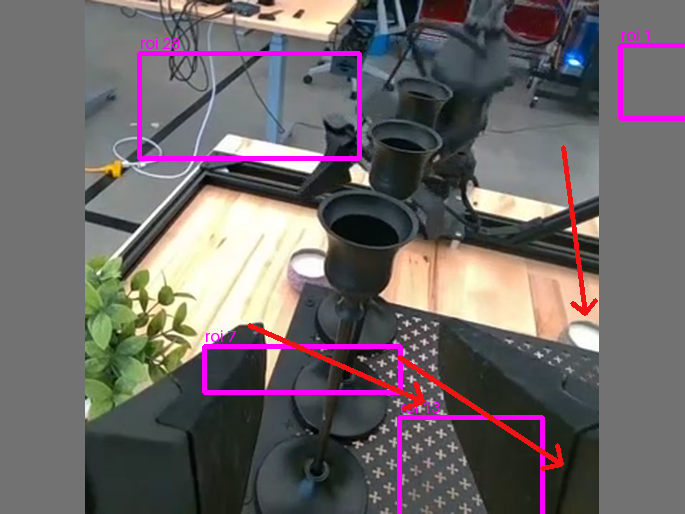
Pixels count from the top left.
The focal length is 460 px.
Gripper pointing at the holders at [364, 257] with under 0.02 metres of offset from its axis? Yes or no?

yes

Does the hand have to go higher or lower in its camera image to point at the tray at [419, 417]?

down

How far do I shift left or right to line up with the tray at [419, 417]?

right by 0.066 metres

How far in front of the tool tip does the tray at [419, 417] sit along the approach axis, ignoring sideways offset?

0.176 metres

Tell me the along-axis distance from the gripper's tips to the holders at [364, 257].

0.037 metres

